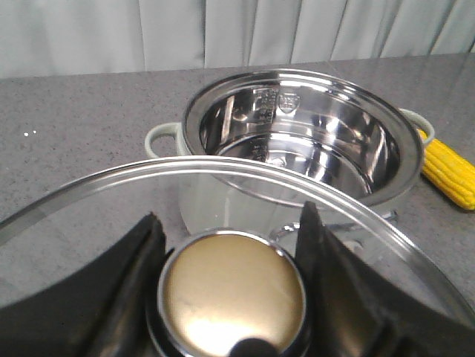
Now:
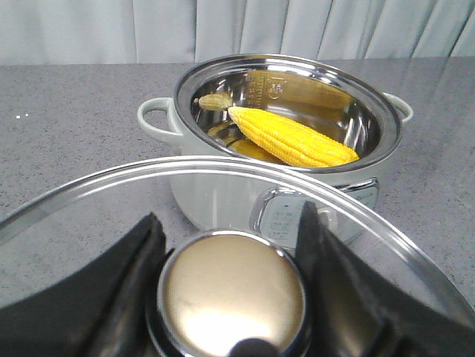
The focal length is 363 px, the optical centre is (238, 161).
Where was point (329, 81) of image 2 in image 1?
[346, 98]
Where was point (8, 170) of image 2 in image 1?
[16, 194]
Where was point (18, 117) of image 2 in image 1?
[26, 134]
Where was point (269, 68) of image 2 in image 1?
[282, 83]
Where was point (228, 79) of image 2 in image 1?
[237, 98]
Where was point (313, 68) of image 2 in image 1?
[329, 83]
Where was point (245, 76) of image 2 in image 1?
[255, 93]
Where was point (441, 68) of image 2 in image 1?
[461, 65]
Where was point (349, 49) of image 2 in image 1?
[365, 48]
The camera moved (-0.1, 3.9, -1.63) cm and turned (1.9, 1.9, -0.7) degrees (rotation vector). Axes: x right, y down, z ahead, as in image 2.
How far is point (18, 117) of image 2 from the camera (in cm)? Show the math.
Match in image 1: (26, 134)
Lens distortion: small
Corrected for the turn = (26, 134) rotated by (-1.9, -1.9, 0.7) degrees = (10, 143)
Disparity in y = 143 - 117 = 26 px
Pixels from centre = 143 - 161 = -18 px
Depth = (focal length × move down - pixels from centre × move ahead) / disparity = (363 × 3.9 - (-18) × (-1.63)) / 26 = (1415.7 - 29.34) / 26 = 1386.36 / 26 = 53.3 cm
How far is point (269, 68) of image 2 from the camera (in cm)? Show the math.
Match in image 1: (282, 83)
Lens distortion: small
Corrected for the turn = (282, 83) rotated by (-1.9, -1.9, 0.7) degrees = (270, 96)
Disparity in y = 96 - 68 = 28 px
Pixels from centre = 96 - 161 = -65 px
Depth = (focal length × move down - pixels from centre × move ahead) / disparity = (363 × 3.9 - (-65) × (-1.63)) / 28 = (1415.7 - 105.95) / 28 = 1309.75 / 28 = 46.8 cm
